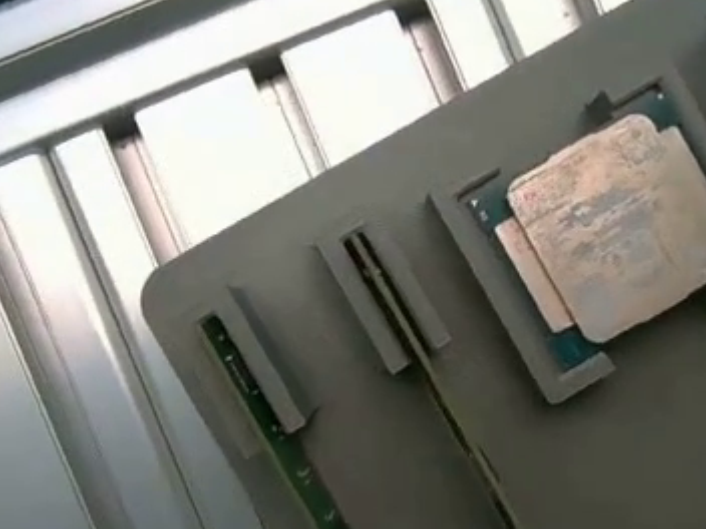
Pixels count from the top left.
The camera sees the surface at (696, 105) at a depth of 0.184 meters.
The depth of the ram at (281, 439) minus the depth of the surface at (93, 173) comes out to -0.032 meters.
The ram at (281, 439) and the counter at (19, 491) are 0.074 meters apart.
